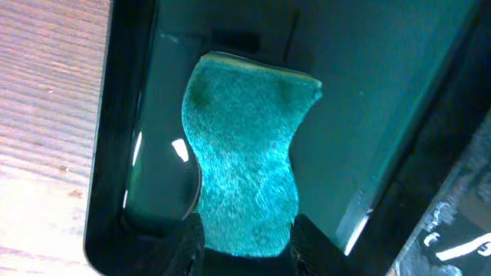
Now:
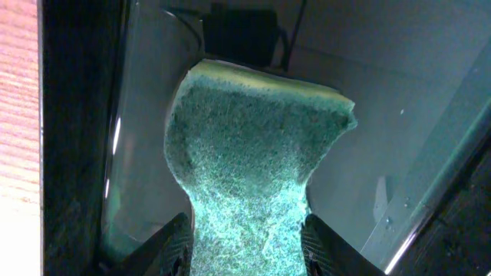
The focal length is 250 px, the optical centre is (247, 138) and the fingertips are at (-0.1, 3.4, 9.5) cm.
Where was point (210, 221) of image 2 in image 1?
[215, 177]
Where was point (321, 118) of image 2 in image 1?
[296, 90]
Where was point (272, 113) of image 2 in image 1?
[261, 85]
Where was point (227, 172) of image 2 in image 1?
[228, 132]
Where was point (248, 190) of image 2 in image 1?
[244, 145]
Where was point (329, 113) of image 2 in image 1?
[302, 86]
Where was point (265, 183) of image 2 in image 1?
[256, 140]
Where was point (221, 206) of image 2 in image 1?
[223, 162]
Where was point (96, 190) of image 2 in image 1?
[125, 154]
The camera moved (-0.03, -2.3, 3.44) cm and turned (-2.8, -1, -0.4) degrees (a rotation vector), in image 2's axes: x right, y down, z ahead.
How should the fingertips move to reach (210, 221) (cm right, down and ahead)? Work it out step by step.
In image 1: (215, 177)
Lens distortion: small
With the camera's turn undone = (215, 177) rotated by (2.8, 1, 0.4) degrees = (219, 164)
Disparity in y = 164 - 221 = -57 px
Pixels from centre = 164 - 138 = 26 px
Depth = (focal length * move down - pixels from centre * move ahead) / disparity = (250 * (-2.3) - 26 * 3.44) / (-57) = (-575 - 89.44) / (-57) = -664.44 / (-57) = 11.7 cm
Right of the camera = (x - centre x) * depth / focal length = (210 - 247) * 11.7 / 250 = -1.7 cm
Down from the camera = (y - centre y) * depth / focal length = (221 - 138) * 11.7 / 250 = 3.9 cm
Offset = (right, down, depth) - fingertips = (-1.7, 3.9, 11.7) - (-0.1, 3.4, 9.5) = (-1.6, 0.5, 2.2) cm
Is that point where the fingertips would close? no
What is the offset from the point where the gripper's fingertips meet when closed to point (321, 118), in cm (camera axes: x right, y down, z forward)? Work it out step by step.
In image 1: (296, 90)
Lens distortion: small
With the camera's turn undone = (296, 90) rotated by (2.8, 1, 0.4) degrees = (301, 77)
Disparity in y = 77 - 118 = -41 px
Pixels from centre = 77 - 138 = -61 px
Depth = (focal length * move down - pixels from centre * move ahead) / disparity = (250 * (-2.3) - (-61) * 3.44) / (-41) = (-575 - (-209.84)) / (-41) = -365.16 / (-41) = 8.9 cm
Right of the camera = (x - centre x) * depth / focal length = (321 - 247) * 8.9 / 250 = 2.6 cm
Down from the camera = (y - centre y) * depth / focal length = (118 - 138) * 8.9 / 250 = -0.7 cm
Offset = (right, down, depth) - fingertips = (2.6, -0.7, 8.9) - (-0.1, 3.4, 9.5) = (2.7, -4.1, -0.6) cm
Is that point where the fingertips would close? no
